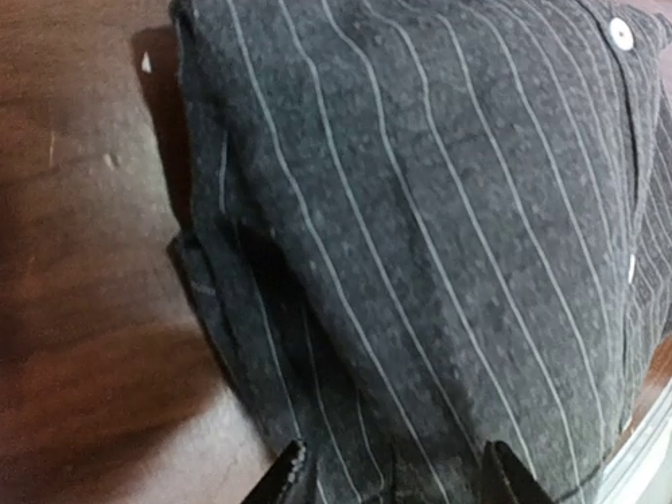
The pinstripe cloth at pixel <441, 179> is located 64 millimetres from the end effector's fingertips.
